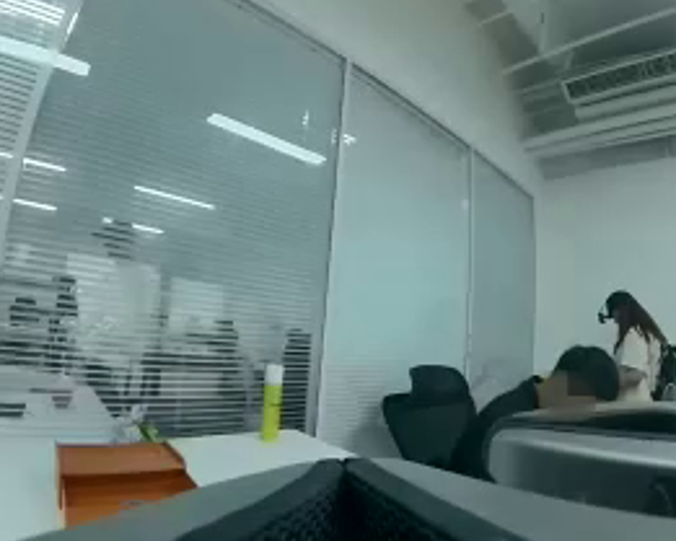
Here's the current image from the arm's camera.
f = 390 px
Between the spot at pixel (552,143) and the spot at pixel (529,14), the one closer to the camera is the spot at pixel (529,14).
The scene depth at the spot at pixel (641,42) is 2.4m.
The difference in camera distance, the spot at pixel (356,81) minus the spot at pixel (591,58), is -1.0m.
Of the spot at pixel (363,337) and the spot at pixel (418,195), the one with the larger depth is the spot at pixel (418,195).
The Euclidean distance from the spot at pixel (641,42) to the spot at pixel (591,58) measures 0.4m.
